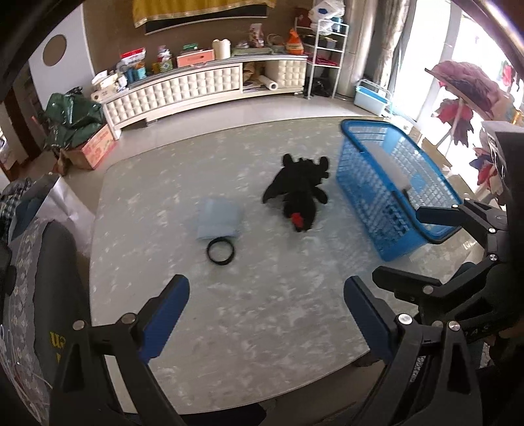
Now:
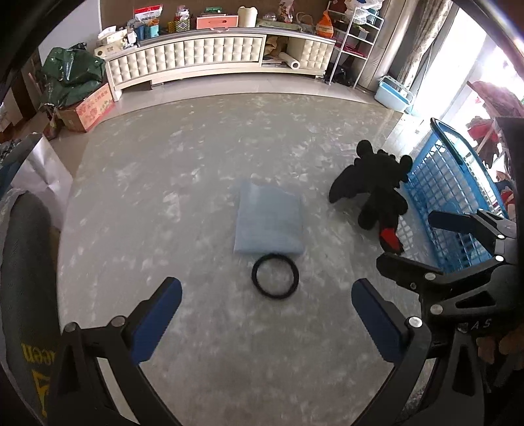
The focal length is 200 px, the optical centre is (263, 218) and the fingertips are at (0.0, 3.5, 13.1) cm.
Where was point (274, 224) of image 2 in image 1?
[220, 221]
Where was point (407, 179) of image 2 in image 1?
[331, 175]
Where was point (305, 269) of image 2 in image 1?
[240, 246]
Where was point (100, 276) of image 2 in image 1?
[119, 264]
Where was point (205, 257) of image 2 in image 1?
[182, 245]
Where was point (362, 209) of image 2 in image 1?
[284, 204]
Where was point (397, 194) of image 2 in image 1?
[317, 189]
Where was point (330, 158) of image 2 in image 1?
[269, 172]
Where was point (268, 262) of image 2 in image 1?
[216, 243]
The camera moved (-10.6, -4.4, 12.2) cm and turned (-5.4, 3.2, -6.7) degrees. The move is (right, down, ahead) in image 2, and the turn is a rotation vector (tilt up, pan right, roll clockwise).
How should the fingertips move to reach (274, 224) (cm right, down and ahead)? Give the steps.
Same point in image 1: (220, 221)
Lens distortion: small
Corrected for the turn = (220, 221) rotated by (5.4, -3.2, 6.7) degrees = (209, 196)
Disparity in x = 209 − 274 = -65 px
Pixels from centre = 209 − 263 = -54 px
Depth = (focal length × move right − pixels from centre × move ahead) ÷ disparity = (200 × (-10.6) − (-54) × 12.2) ÷ (-65) = (-2120 − (-658.8)) ÷ (-65) = -1461.2 ÷ (-65) = 22.5 cm
Right of the camera = (x − centre x) × depth ÷ focal length = (274 − 263) × 22.5 ÷ 200 = 1.2 cm
Down from the camera = (y − centre y) × depth ÷ focal length = (224 − 218) × 22.5 ÷ 200 = 0.7 cm
Offset = (right, down, depth) − fingertips = (1.2, 0.7, 22.5) − (0.0, 3.5, 13.1) = (1.2, -2.8, 9.4) cm
If I closed now, would that point be between the fingertips? no
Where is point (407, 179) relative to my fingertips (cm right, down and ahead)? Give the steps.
Same point in image 1: (331, 175)
Lens distortion: too large to triangulate
Depth ≈ 24.1 cm
Right of the camera ≈ 21.7 cm
Down from the camera ≈ -5.9 cm
Offset = (right, down, depth) − fingertips = (21.7, -5.9, 24.1) − (0.0, 3.5, 13.1) = (21.7, -9.4, 11.0) cm
If I closed now, would that point be between the fingertips? no
